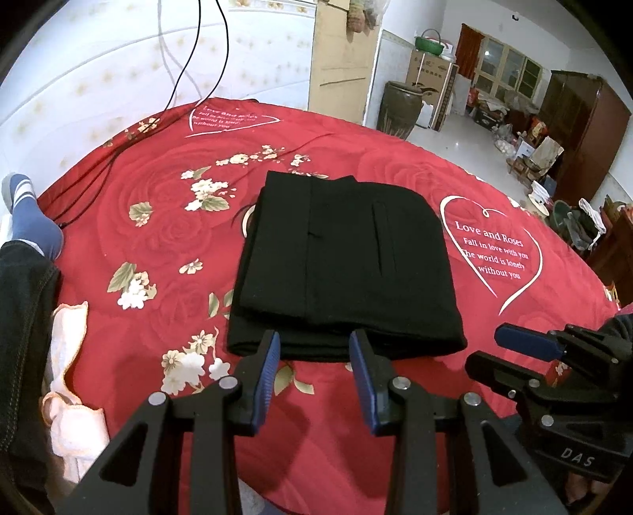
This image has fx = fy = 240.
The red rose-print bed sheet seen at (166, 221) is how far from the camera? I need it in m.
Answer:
Approx. 0.253 meters
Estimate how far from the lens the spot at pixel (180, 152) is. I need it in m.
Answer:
Approx. 0.339 meters
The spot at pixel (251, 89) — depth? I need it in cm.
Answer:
Approx. 56.3 centimeters
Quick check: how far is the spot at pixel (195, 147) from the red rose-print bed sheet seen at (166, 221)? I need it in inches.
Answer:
Approx. 7.4 inches
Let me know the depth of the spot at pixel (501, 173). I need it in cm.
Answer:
Approx. 184.7 centimeters
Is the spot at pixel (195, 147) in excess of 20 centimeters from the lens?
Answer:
Yes
